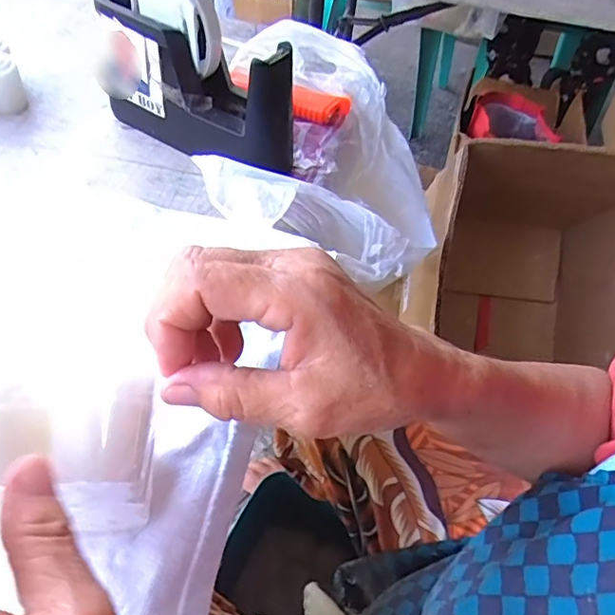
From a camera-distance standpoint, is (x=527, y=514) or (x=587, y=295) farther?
(x=587, y=295)

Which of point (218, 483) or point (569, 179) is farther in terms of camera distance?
point (569, 179)

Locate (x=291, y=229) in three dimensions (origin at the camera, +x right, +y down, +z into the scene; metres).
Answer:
(-0.012, -0.062, 0.429)

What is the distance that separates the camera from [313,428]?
19.8 cm

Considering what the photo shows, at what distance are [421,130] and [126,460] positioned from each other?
192.1 cm

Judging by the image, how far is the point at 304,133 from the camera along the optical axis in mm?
506

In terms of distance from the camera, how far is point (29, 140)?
480 millimetres

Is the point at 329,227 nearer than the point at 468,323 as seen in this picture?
Yes

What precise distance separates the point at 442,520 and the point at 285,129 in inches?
13.54

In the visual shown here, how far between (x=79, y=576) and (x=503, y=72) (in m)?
1.640

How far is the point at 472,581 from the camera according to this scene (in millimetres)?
271

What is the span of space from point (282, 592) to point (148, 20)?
0.675 m

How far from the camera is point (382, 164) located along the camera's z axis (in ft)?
1.781

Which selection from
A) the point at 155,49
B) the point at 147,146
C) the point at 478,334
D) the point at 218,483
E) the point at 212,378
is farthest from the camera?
the point at 478,334

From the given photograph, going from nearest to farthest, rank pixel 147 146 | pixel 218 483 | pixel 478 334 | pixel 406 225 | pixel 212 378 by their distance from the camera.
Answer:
pixel 212 378 < pixel 218 483 < pixel 147 146 < pixel 406 225 < pixel 478 334

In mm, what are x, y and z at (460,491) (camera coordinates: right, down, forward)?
(126, 151, 448)

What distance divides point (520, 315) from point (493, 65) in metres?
1.034

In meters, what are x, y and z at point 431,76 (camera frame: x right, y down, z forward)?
(0.472, -0.880, 2.028)

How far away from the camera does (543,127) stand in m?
1.195

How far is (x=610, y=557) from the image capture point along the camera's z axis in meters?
0.214

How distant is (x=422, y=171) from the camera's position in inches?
44.71

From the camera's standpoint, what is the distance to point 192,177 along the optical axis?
458 millimetres

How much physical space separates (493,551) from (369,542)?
216 millimetres
